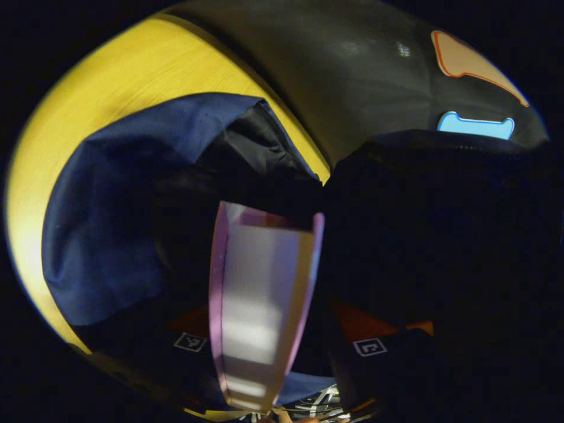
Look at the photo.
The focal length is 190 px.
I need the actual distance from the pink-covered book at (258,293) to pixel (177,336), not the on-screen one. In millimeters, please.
48mm.
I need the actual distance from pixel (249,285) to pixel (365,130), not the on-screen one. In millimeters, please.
438mm.
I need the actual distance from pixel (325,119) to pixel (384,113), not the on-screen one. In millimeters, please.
132mm.
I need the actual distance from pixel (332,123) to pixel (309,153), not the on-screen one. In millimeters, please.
115mm.
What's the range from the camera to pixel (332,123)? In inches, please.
14.6in.
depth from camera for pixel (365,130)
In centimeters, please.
36.3cm.
